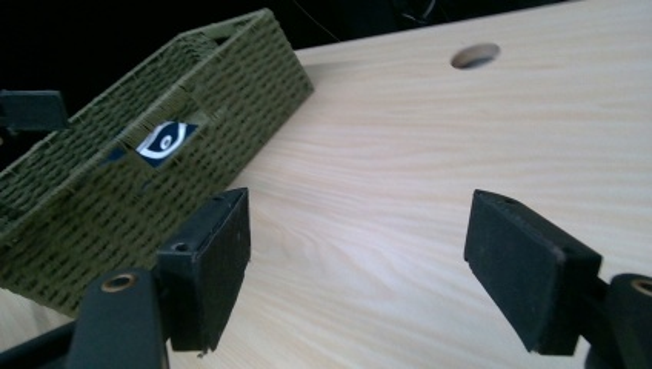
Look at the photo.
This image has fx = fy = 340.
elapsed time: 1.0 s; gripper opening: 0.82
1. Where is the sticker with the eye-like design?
It is on the side of the green woven basket.
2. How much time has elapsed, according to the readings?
The elapsed time is 1.0 s.
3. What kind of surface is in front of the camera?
A pale wood-grain tabletop
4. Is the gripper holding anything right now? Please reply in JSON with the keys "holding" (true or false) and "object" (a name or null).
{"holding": false, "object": null}
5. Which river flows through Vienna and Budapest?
The Danube flows through both Vienna and Budapest.
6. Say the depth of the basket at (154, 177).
About 33.7cm
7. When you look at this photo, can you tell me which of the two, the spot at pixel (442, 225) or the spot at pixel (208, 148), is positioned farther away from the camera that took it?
The spot at pixel (208, 148)
